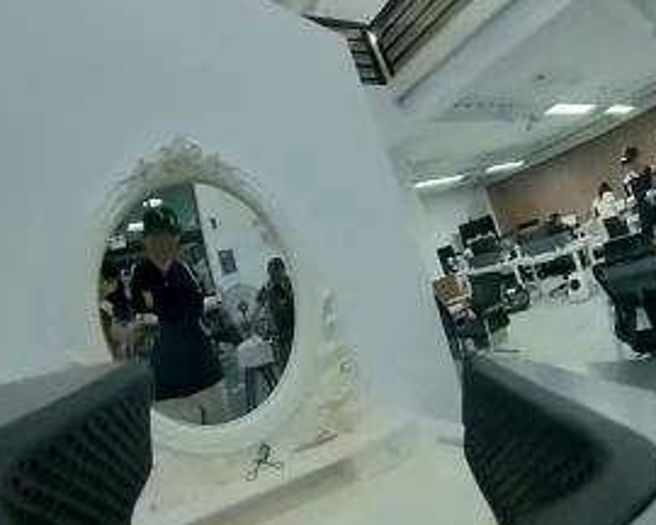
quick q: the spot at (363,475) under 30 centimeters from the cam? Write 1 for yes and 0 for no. 0
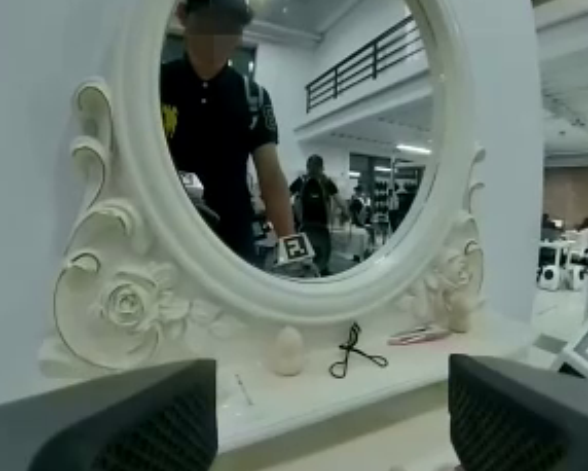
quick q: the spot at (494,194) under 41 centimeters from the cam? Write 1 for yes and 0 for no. 0
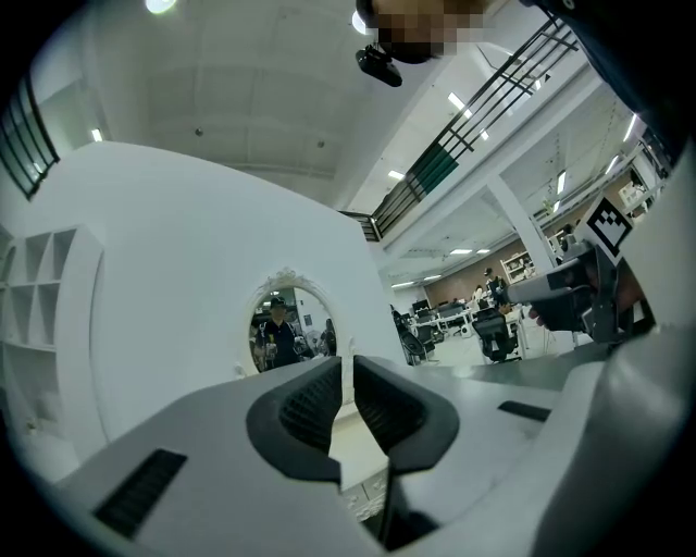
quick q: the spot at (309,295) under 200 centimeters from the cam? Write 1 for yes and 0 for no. 1
